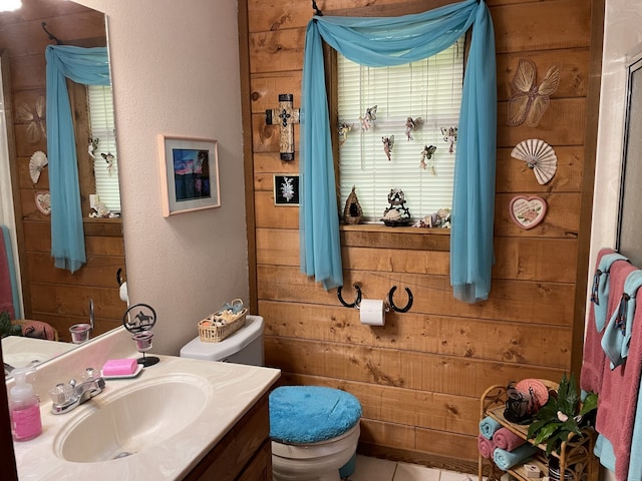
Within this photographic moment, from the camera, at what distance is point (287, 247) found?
2.62 meters

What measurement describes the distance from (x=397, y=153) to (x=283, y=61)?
0.74 meters

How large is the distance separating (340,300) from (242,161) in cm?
88

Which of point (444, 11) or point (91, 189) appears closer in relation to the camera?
point (91, 189)

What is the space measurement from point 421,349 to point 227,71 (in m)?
1.67

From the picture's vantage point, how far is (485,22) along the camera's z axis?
209 cm

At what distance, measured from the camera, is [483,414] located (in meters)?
2.25

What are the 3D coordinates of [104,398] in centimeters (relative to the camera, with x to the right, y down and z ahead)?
(-65, 47, 149)

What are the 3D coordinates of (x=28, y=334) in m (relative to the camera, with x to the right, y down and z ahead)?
(-0.83, 0.27, 1.41)

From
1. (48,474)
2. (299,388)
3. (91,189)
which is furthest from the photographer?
(299,388)

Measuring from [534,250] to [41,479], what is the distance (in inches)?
79.0

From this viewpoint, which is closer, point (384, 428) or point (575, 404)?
point (575, 404)

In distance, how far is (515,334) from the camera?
232 centimetres

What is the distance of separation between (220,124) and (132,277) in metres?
0.91

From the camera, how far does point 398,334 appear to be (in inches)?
98.1

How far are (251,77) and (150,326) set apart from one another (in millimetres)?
1404

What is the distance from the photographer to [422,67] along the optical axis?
2350 millimetres

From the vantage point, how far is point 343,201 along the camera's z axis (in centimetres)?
255

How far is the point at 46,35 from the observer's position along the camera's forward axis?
1432mm

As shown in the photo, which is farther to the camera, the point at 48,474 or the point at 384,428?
the point at 384,428

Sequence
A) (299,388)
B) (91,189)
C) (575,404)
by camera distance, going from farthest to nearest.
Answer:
(299,388)
(575,404)
(91,189)

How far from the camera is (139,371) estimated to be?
1.66m

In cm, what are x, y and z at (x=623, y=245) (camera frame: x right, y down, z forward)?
(113, 2, 186)
